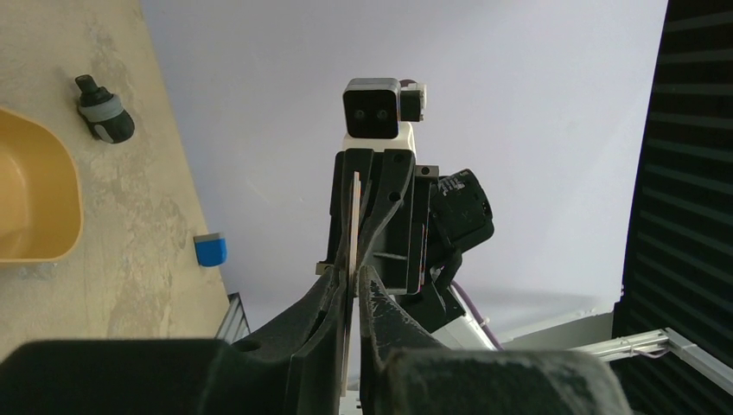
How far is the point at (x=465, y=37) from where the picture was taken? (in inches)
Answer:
26.1 in
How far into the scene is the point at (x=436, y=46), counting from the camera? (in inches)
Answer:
26.0 in
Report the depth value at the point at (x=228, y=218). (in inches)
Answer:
27.4 in
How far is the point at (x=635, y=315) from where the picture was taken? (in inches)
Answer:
102.7 in
